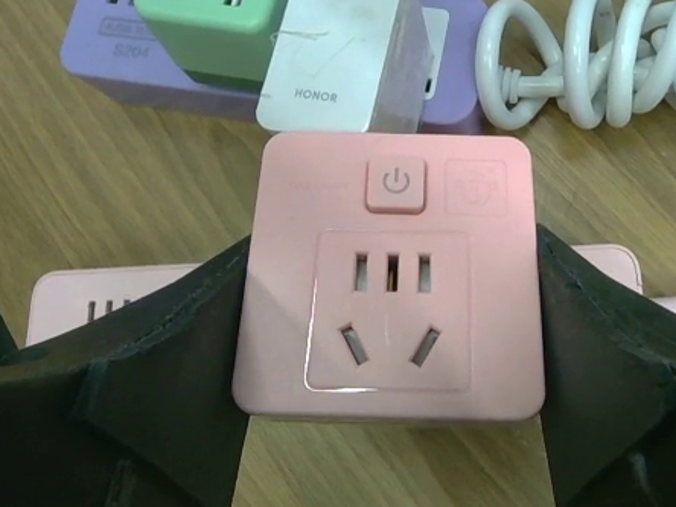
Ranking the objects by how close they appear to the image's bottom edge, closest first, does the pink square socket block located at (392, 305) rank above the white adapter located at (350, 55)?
Yes.
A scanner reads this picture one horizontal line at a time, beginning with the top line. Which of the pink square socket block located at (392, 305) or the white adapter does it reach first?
The white adapter.
